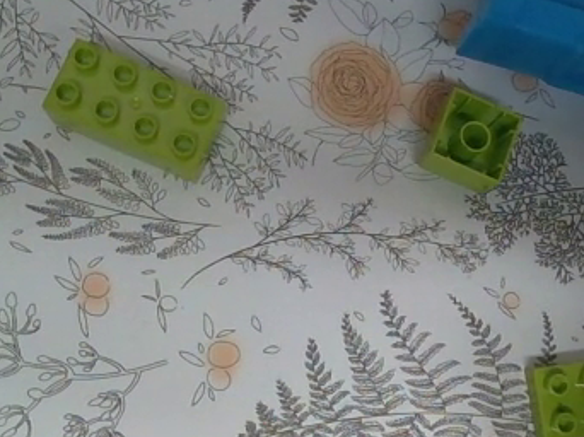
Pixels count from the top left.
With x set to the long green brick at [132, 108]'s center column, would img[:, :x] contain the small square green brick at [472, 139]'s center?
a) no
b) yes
a
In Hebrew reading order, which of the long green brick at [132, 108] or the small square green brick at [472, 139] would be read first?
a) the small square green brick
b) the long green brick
a
